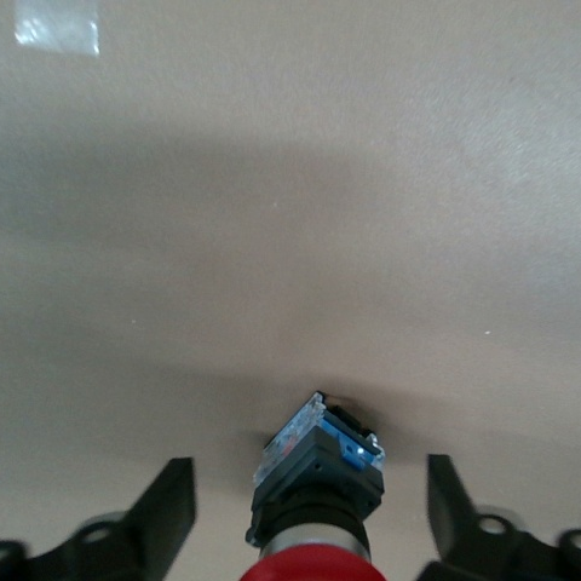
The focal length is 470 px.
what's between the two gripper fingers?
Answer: a push button switch
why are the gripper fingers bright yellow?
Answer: they aren't yellow, the gripper fingers are black.
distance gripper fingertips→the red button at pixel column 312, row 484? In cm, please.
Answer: 2.3
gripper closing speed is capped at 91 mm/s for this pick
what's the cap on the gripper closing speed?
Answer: 91 mm/s
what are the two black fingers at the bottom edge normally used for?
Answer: gripping and picking things up
